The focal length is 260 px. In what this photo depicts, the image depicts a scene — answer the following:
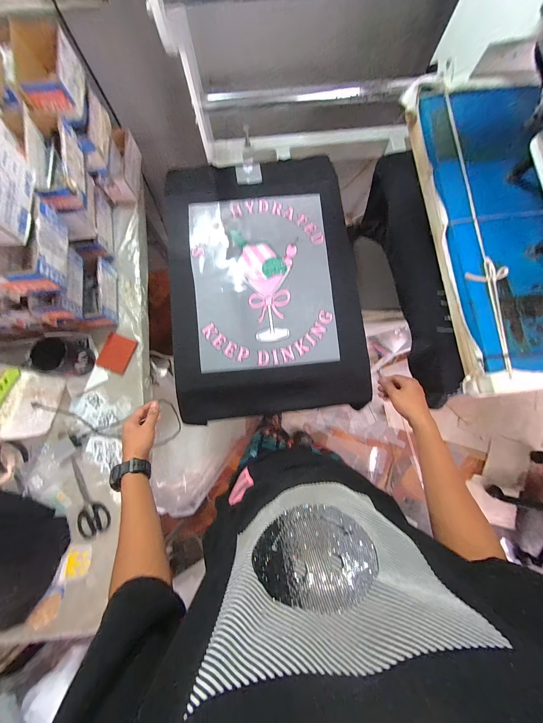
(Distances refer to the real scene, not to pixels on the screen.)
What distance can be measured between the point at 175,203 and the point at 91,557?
0.830 metres

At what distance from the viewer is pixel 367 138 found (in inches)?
30.30

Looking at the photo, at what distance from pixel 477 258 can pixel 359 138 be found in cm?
60.0

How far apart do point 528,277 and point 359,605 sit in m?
0.565

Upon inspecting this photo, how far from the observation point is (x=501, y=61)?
52.6 centimetres

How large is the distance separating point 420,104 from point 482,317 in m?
0.439

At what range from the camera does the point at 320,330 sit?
1.783 feet

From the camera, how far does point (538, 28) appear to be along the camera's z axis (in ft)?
1.316

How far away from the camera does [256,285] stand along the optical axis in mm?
559

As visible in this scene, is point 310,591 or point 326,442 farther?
point 326,442

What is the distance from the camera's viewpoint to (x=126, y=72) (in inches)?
25.10

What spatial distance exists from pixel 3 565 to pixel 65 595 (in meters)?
0.177

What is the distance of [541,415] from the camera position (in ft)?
4.510

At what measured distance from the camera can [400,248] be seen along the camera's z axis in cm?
61.2

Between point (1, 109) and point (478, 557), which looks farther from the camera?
point (1, 109)

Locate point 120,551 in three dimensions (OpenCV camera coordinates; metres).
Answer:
(-0.221, 0.279, 0.377)

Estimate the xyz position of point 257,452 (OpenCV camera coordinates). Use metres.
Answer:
(-0.032, 0.214, 0.606)

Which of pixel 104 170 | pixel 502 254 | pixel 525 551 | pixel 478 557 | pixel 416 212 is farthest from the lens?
pixel 525 551

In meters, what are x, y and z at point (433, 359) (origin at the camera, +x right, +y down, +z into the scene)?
(0.347, -0.005, 0.552)

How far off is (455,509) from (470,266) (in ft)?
1.294

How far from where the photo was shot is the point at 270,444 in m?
0.639

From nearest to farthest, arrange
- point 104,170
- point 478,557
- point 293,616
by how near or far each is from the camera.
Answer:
point 293,616, point 478,557, point 104,170

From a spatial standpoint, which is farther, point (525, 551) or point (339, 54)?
point (525, 551)
